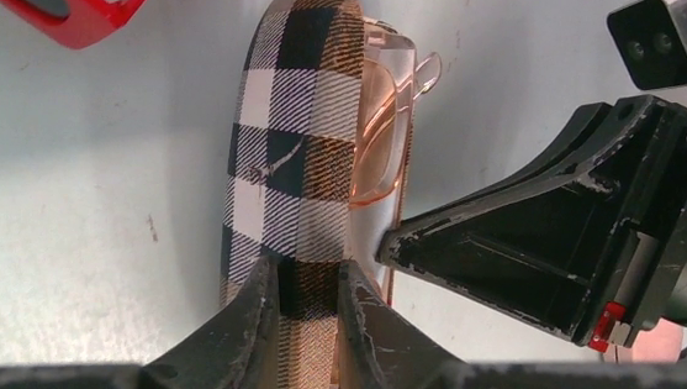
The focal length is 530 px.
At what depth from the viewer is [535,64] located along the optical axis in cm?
29.3

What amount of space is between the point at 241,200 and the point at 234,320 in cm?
6.2

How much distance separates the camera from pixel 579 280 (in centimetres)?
21.8

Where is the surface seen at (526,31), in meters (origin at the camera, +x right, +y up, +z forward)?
(0.095, 0.085, 0.283)

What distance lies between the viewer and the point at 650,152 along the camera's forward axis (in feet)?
0.706

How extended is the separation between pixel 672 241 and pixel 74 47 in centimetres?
22.0

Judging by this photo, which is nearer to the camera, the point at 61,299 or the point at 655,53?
the point at 61,299

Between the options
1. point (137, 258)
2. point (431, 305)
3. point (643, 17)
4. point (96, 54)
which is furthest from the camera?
point (431, 305)

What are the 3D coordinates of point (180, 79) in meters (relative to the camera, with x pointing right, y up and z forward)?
(-0.056, 0.040, 0.181)

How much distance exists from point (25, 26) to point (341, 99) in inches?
3.82

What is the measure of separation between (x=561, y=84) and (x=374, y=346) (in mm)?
270

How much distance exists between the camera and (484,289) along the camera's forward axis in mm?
223

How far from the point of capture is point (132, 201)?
18.0cm

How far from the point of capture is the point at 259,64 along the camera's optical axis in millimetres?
151

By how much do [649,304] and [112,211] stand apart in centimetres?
20.2

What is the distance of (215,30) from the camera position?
185mm

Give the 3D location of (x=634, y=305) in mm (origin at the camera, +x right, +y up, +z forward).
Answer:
(113, -43, 209)

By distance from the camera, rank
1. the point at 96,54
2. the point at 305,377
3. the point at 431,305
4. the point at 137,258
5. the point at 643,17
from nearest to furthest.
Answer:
the point at 305,377 → the point at 96,54 → the point at 137,258 → the point at 643,17 → the point at 431,305

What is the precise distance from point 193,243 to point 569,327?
15.3 cm

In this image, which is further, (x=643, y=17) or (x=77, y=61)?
(x=643, y=17)

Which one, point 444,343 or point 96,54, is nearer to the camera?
point 96,54

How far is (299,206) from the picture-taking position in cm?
14.0

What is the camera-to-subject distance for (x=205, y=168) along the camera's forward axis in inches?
7.61
